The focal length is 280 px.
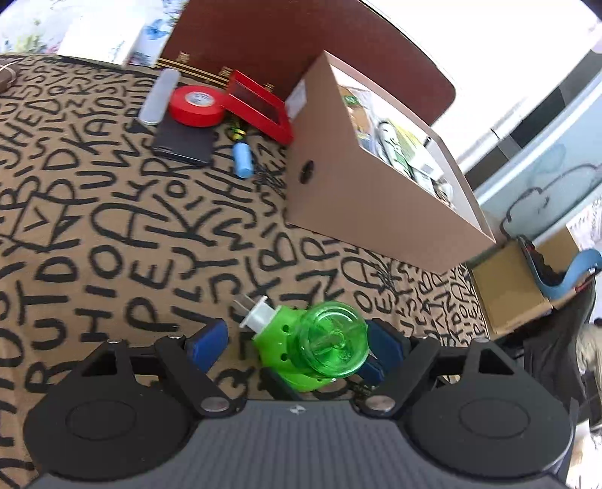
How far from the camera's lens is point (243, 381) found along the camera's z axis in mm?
180

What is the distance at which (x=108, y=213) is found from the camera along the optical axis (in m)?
0.186

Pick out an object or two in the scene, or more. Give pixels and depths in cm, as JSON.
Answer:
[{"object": "tan cloth", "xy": [113, 233], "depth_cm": 18.1}]

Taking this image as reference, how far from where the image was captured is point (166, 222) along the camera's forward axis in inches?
8.44

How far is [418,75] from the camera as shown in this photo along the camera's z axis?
0.381m

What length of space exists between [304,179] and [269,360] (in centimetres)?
18.3

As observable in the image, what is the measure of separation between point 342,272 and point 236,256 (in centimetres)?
11.8

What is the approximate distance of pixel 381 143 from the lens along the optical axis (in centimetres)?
32.8

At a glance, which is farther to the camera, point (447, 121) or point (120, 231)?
point (447, 121)

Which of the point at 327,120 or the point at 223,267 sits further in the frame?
the point at 327,120

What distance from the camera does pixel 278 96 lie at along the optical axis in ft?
1.334

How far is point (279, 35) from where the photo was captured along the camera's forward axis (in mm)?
318

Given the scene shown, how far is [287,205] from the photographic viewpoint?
0.300 meters

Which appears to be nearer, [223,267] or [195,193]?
[223,267]

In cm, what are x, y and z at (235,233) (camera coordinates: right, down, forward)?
(-5.5, -1.9, 24.7)

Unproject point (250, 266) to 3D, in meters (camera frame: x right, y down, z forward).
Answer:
(-0.039, 0.009, 0.237)

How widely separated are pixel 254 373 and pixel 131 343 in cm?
8.9

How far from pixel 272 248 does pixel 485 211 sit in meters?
0.871
